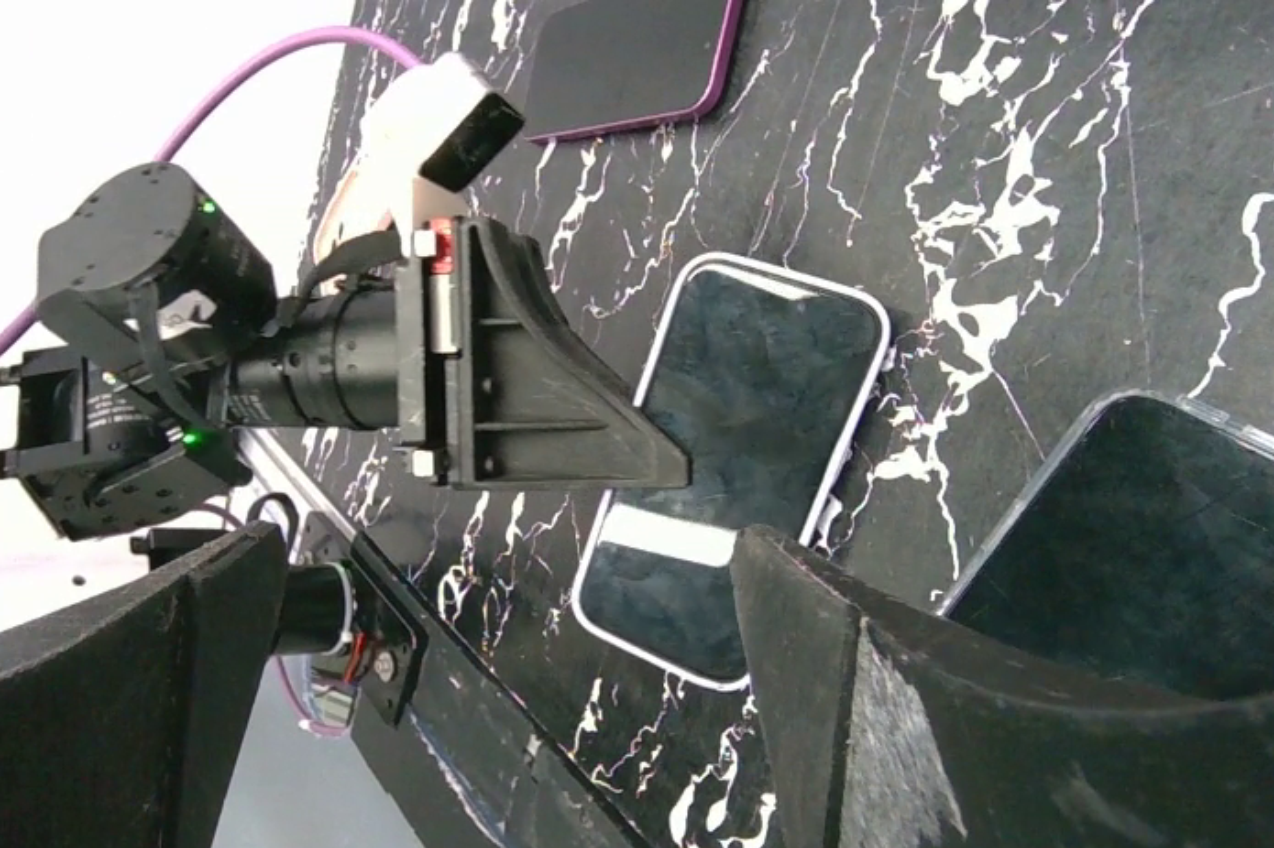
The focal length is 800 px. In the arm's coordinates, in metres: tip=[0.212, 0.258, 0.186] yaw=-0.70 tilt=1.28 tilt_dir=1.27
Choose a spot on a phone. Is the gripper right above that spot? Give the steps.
Phone: pixel (776, 337)
Spot straight below the gripper: (943, 567)
Offset right in the image ≈ -0.042 m
Offset up in the image ≈ 0.085 m
Image right, in the arm's axes = (cos(yaw), sin(yaw)) = (cos(-0.70), sin(-0.70)) = (0.765, -0.644)
Image up, in the arm's axes = (-sin(yaw), cos(yaw)) = (0.644, 0.765)
Move = offset right × image right + offset up × image up = -0.042 × (0.765, -0.644) + 0.085 × (0.644, 0.765) = (0.023, 0.092) m
Target = tip + move = (0.212, 0.258) + (0.023, 0.092) = (0.235, 0.350) m
Length of the move = √(0.023² + 0.092²) = 0.095 m
Lined up (within 0.02 m)? 0.095 ≥ 0.02, so no
